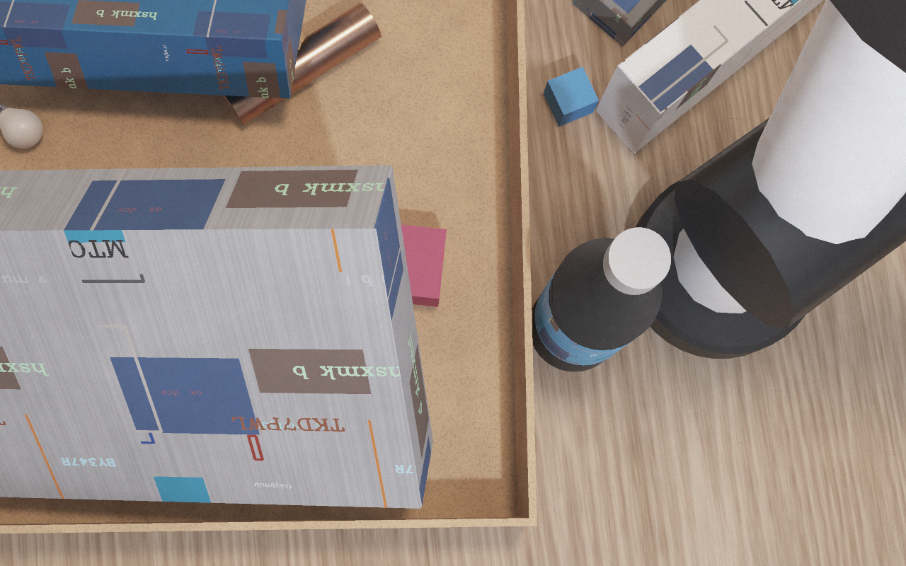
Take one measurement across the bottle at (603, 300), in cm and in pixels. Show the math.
Real span: about 5.9 cm
Opposite edges: (569, 252), (632, 340)
Span in pixels = sqrt((632 - 569)^2 + (340 - 252)^2) = 108 px
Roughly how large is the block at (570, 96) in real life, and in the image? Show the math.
Real span: about 3.1 cm
Opposite edges: (561, 75), (580, 117)
Span in pixels = sqrt((580 - 561)^2 + (117 - 75)^2) = 46 px
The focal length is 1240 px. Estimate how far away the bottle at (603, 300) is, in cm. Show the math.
Depth = focal length * real span / span in pixels = 1240 * 5.9 / 108 = 67.7 cm
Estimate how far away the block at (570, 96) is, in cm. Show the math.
Depth = focal length * real span / span in pixels = 1240 * 3.1 / 46 = 83.6 cm
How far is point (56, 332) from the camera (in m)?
0.645
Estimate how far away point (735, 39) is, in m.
0.762
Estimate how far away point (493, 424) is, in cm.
80.1
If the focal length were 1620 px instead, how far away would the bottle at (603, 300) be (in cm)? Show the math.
Depth = focal length * real span / span in pixels = 1620 * 5.9 / 108 = 88.5 cm
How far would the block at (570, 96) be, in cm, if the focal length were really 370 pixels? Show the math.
Depth = focal length * real span / span in pixels = 370 * 3.1 / 46 = 24.9 cm
